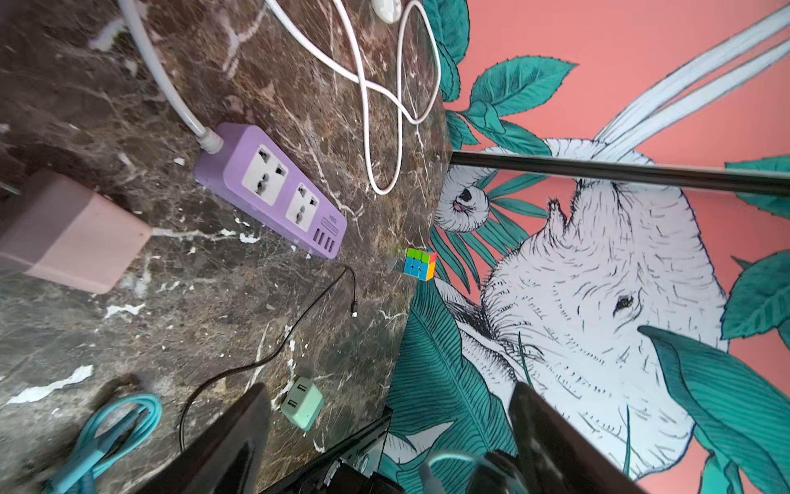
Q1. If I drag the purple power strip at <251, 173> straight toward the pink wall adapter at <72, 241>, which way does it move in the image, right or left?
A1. left

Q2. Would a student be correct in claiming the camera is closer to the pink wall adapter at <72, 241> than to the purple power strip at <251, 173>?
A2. yes

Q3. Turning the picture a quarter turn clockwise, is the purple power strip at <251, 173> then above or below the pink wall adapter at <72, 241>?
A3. below

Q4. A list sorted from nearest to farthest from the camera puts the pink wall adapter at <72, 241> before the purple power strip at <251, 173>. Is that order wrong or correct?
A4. correct

